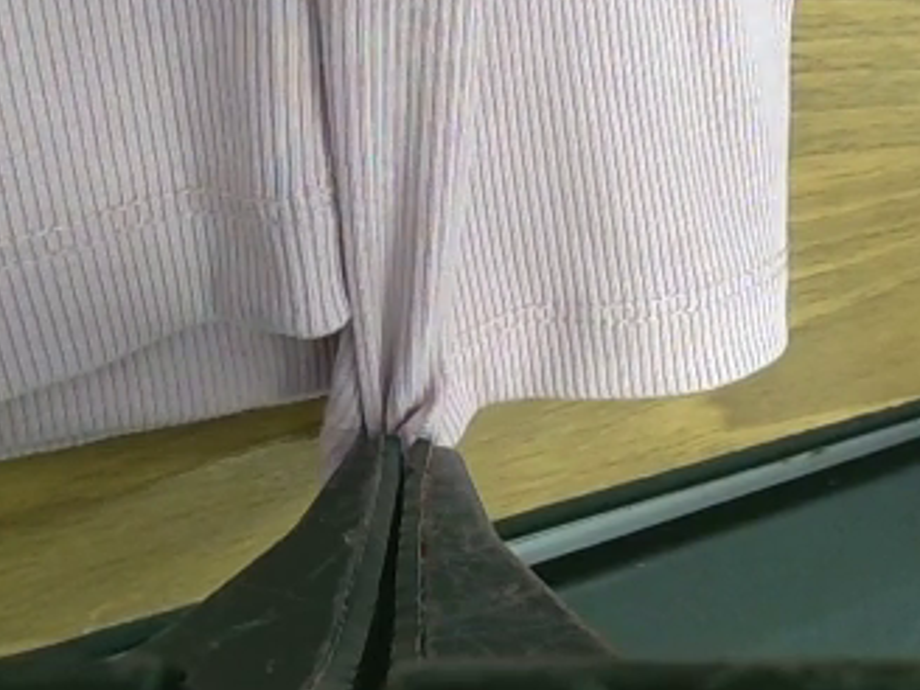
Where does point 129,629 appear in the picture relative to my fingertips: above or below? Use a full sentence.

In the picture, point 129,629 is below the fingertips.

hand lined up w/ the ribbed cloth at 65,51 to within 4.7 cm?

no

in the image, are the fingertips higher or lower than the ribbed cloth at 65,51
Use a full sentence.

The fingertips are lower in the image.

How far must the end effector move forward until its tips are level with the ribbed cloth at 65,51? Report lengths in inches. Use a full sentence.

The remaining forward travel before the fingers are even with the ribbed cloth at 65,51 is 0.8 in.

